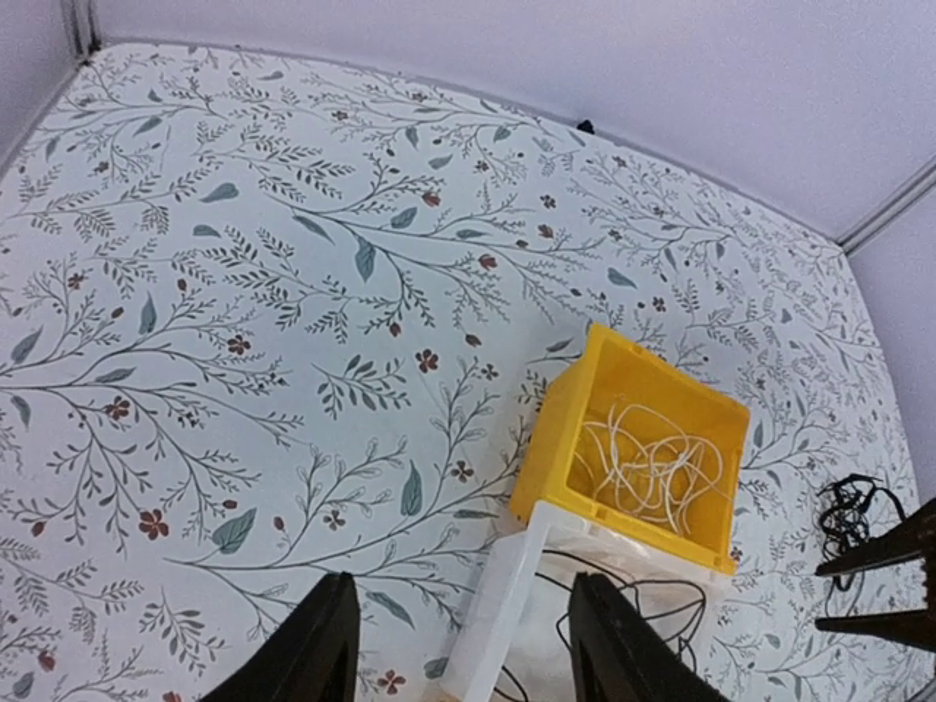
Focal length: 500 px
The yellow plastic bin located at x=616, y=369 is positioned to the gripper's right.
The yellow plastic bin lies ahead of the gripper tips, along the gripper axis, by twenty-one centimetres.
